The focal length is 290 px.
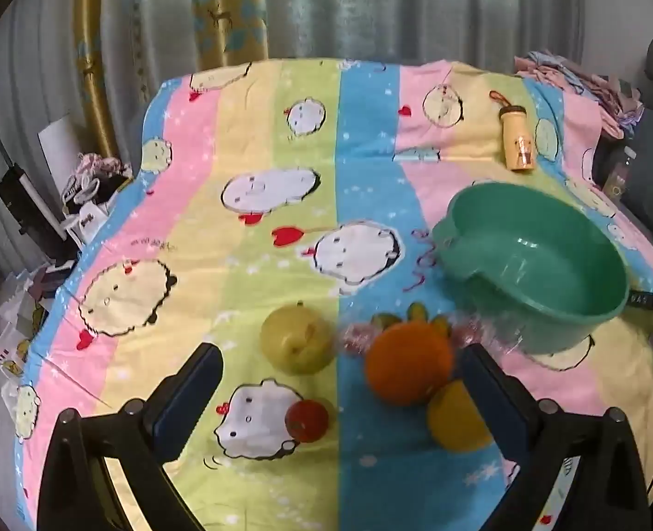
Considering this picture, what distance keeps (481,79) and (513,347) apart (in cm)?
58.3

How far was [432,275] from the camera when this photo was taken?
0.285 metres

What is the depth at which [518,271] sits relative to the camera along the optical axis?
27.8 cm

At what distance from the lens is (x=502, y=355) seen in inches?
8.08

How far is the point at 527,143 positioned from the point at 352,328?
0.521m

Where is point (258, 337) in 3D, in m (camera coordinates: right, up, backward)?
(-0.062, -0.065, -0.247)

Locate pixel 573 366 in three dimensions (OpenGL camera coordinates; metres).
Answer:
(0.231, -0.097, -0.177)

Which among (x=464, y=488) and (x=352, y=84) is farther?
(x=352, y=84)

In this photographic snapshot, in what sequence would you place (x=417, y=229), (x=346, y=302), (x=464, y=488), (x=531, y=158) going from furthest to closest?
(x=531, y=158) > (x=417, y=229) > (x=346, y=302) > (x=464, y=488)

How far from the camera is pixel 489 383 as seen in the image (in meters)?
0.081

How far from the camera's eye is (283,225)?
0.371 m

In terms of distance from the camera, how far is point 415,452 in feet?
0.524

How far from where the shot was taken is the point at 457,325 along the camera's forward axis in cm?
21.5

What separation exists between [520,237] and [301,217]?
0.291 m

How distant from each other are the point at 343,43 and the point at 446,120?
21.93 inches

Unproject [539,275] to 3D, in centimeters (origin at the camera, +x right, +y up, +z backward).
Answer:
(25.2, -1.2, -26.7)

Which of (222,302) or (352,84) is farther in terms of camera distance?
(352,84)

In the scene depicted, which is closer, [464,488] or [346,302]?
[464,488]

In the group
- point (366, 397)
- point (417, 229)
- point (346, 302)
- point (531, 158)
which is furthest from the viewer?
point (531, 158)

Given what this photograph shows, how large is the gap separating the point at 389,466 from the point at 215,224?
0.360m

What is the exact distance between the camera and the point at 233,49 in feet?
2.239

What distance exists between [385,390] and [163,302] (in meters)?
0.252

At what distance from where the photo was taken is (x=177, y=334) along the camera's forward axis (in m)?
0.251
